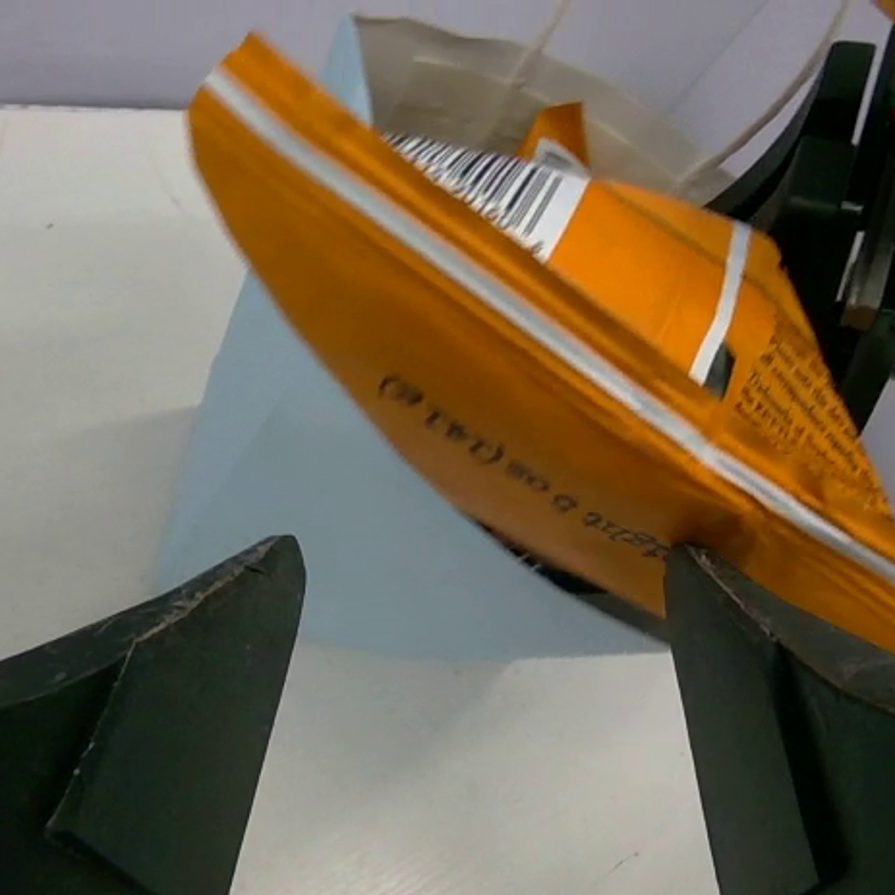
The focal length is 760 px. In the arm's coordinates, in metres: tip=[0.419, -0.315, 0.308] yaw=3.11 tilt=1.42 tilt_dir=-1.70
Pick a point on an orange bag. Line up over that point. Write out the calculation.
Orange bag: pixel (613, 397)
Where the gripper would land: (201, 751)
Offset right in the picture ≈ -0.001 m
Offset up in the picture ≈ 0.011 m
Picture right, in the arm's axes = (cos(yaw), sin(yaw)) = (cos(3.11), sin(3.11)) = (-1.000, 0.032)
Picture up, in the arm's axes = (-sin(yaw), cos(yaw)) = (-0.032, -1.000)
Move = offset right · picture right + offset up · picture up = -0.001 · (-1.000, 0.032) + 0.011 · (-0.032, -1.000) = (0.001, -0.011) m
Goal = tip + move = (0.419, -0.315) + (0.001, -0.011) = (0.420, -0.326) m
Length of the move = √(0.001² + (-0.011)²) = 0.011 m
Lined up before moving (within 0.02 m)? 0.011 < 0.02, so yes
